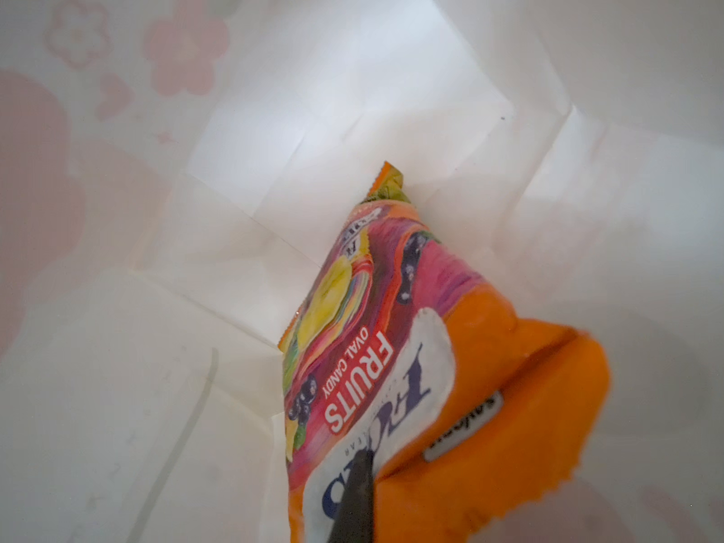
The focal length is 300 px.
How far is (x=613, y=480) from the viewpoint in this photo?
10.3 centimetres

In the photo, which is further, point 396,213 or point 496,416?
point 396,213

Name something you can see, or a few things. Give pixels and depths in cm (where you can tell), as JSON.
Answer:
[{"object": "bag", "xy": [378, 94]}, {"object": "orange-purple snack packet", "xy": [378, 352], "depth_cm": 10.1}]

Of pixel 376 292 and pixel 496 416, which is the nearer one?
pixel 496 416

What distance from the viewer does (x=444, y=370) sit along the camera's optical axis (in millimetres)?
74

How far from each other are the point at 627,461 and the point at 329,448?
0.107 metres

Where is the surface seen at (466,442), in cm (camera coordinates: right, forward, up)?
(2.5, 6.9, -3.8)

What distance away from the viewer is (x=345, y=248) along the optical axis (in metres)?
0.145

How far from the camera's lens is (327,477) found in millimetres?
91

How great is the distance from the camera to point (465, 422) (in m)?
0.071

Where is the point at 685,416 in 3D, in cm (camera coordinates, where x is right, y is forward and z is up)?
(11.0, 9.6, -4.5)

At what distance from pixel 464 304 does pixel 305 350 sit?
0.089m

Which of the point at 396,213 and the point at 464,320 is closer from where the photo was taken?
the point at 464,320

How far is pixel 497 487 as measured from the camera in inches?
2.54

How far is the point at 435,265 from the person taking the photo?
0.096 meters

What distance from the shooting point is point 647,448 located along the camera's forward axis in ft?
0.326

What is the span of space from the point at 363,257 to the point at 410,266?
0.037 meters

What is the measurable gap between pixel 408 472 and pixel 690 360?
0.106m
